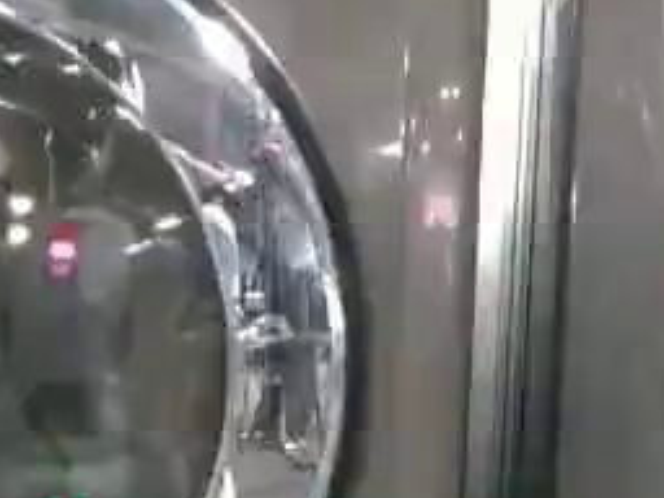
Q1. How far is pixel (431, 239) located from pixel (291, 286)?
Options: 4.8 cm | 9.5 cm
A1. 9.5 cm

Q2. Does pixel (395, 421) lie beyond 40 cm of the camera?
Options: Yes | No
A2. Yes

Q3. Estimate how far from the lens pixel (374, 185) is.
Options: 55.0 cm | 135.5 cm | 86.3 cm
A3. 55.0 cm

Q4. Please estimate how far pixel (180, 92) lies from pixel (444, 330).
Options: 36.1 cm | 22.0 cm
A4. 22.0 cm

